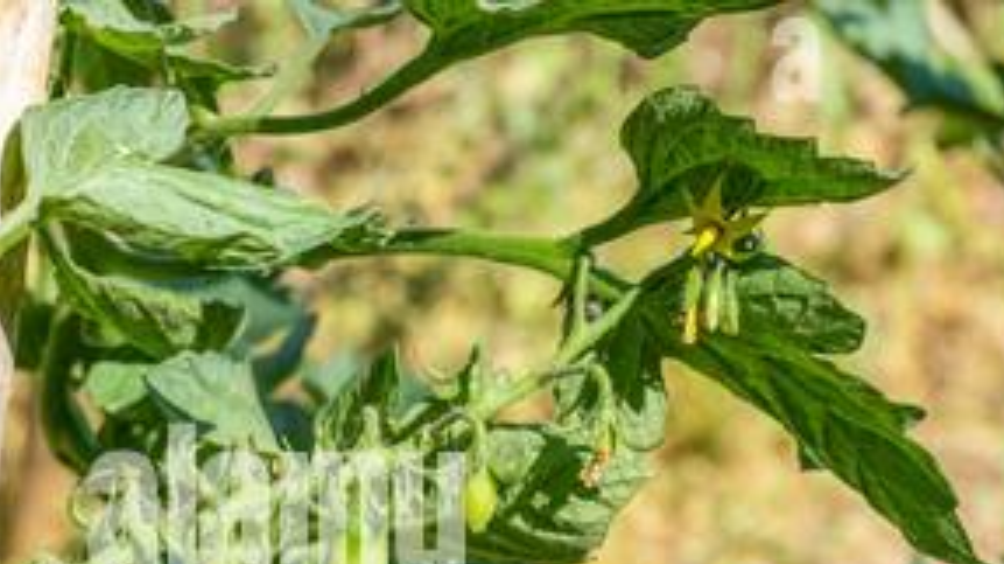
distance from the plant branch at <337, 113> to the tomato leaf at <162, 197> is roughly 91 mm
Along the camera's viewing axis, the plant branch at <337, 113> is 856 mm out.
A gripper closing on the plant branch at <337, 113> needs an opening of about 5 mm.
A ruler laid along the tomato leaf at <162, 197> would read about 69 mm.
